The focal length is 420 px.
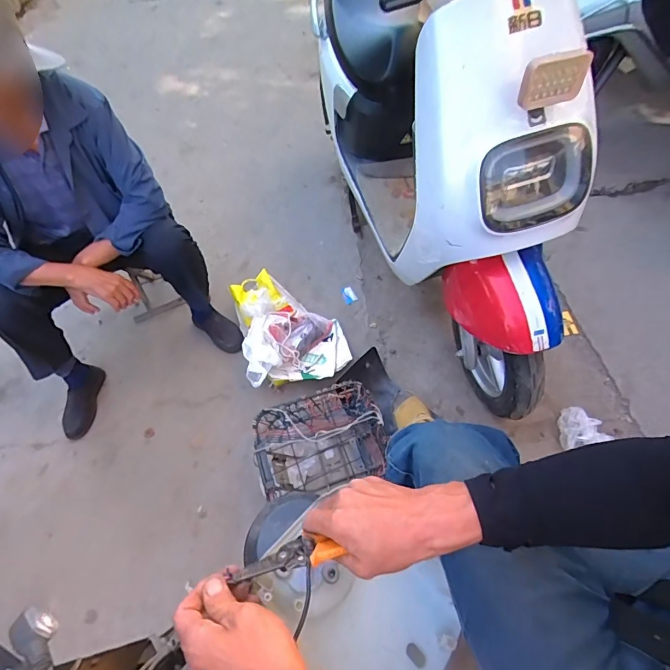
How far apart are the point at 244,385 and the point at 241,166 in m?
1.084

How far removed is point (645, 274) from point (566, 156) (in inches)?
33.45

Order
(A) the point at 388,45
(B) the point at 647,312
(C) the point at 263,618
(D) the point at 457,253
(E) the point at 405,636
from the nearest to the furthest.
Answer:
(C) the point at 263,618 < (E) the point at 405,636 < (D) the point at 457,253 < (A) the point at 388,45 < (B) the point at 647,312

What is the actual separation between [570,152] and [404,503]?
72.8 cm

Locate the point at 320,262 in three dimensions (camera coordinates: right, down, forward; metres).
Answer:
(-0.054, -0.272, 1.553)

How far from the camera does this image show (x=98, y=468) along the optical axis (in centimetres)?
121.5

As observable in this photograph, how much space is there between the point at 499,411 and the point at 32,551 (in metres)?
1.286

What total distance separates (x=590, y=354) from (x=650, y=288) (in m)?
0.348

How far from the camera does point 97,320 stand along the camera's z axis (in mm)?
1485

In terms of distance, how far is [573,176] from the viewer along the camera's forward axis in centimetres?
82.2

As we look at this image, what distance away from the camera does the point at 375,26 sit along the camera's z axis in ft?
3.319

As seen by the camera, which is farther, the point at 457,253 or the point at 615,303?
the point at 615,303

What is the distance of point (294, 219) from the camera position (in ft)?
5.511

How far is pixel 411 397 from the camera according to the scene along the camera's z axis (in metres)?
1.044

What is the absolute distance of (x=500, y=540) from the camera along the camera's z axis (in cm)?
37.9

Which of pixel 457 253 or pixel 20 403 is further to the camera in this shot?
pixel 20 403

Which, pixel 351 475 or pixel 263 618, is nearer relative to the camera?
pixel 263 618

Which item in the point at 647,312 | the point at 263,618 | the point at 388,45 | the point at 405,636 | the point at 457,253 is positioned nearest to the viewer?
the point at 263,618

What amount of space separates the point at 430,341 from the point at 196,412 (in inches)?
30.51

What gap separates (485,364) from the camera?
1.108m

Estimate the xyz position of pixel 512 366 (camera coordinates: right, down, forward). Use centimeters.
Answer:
(39.2, 7.1, 92.0)

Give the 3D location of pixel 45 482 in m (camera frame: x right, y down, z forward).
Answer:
(-0.841, 0.430, 1.211)

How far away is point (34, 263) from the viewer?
38.96 inches
